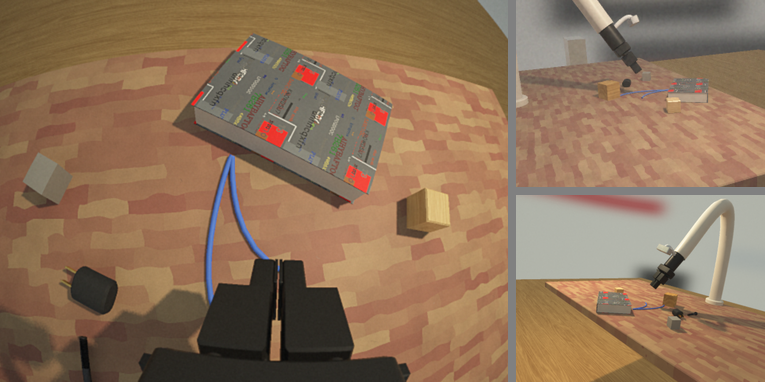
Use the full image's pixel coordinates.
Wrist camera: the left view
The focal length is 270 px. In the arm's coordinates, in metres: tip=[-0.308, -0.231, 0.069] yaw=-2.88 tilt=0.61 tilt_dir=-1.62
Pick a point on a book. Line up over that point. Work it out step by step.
Book: pixel (297, 116)
Going straight down, the gripper lands at: (258, 277)
Gap right in the image ≈ 0.023 m
Gap up in the image ≈ 0.139 m
Image right, in the arm's axes = (cos(yaw), sin(yaw)) = (cos(-2.88), sin(-2.88)) = (-0.966, -0.259)
Image up, in the arm's axes = (-sin(yaw), cos(yaw)) = (0.259, -0.966)
Move = gap right * image right + gap up * image up = 0.023 * (-0.966, -0.259) + 0.139 * (0.259, -0.966) = (0.014, -0.140) m
New position = tip + move = (-0.308, -0.231) + (0.014, -0.140) = (-0.294, -0.371) m
Distance to move = sqrt(0.014^2 + (-0.140)^2) = 0.141 m
Lined up to begin with (within 0.02 m)? 0.141 >= 0.02, so no
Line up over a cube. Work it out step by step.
Cube: pixel (428, 211)
Going straight down, the gripper lands at: (258, 277)
Gap right in the image ≈ 0.155 m
Gap up in the image ≈ 0.060 m
Image right, in the arm's axes = (cos(yaw), sin(yaw)) = (cos(-2.88), sin(-2.88)) = (-0.966, -0.259)
Image up, in the arm's axes = (-sin(yaw), cos(yaw)) = (0.259, -0.966)
Move = gap right * image right + gap up * image up = 0.155 * (-0.966, -0.259) + 0.060 * (0.259, -0.966) = (-0.134, -0.098) m
New position = tip + move = (-0.308, -0.231) + (-0.134, -0.098) = (-0.442, -0.329) m
Distance to move = sqrt((-0.134)^2 + (-0.098)^2) = 0.166 m
Lined up to begin with (within 0.02 m)? 0.166 >= 0.02, so no
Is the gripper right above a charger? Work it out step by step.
Charger: pixel (93, 289)
Going straight down, the gripper lands at: (258, 277)
Gap right in the image ≈ -0.130 m
Gap up in the image ≈ -0.023 m
Image right, in the arm's axes = (cos(yaw), sin(yaw)) = (cos(-2.88), sin(-2.88)) = (-0.966, -0.259)
Image up, in the arm's axes = (-sin(yaw), cos(yaw)) = (0.259, -0.966)
Move = gap right * image right + gap up * image up = -0.130 * (-0.966, -0.259) + (-0.023) * (0.259, -0.966) = (0.120, 0.056) m
New position = tip + move = (-0.308, -0.231) + (0.120, 0.056) = (-0.188, -0.175) m
Distance to move = sqrt(0.120^2 + 0.056^2) = 0.132 m
Lined up (within 0.02 m)? 0.132 >= 0.02, so no
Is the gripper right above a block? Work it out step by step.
Block: pixel (47, 178)
Going straight down, the gripper lands at: (258, 277)
Gap right in the image ≈ -0.192 m
Gap up in the image ≈ 0.058 m
Image right, in the arm's axes = (cos(yaw), sin(yaw)) = (cos(-2.88), sin(-2.88)) = (-0.966, -0.259)
Image up, in the arm's axes = (-sin(yaw), cos(yaw)) = (0.259, -0.966)
Move = gap right * image right + gap up * image up = -0.192 * (-0.966, -0.259) + 0.058 * (0.259, -0.966) = (0.200, -0.006) m
New position = tip + move = (-0.308, -0.231) + (0.200, -0.006) = (-0.108, -0.237) m
Distance to move = sqrt(0.200^2 + (-0.006)^2) = 0.200 m
Lined up (within 0.02 m)? 0.200 >= 0.02, so no
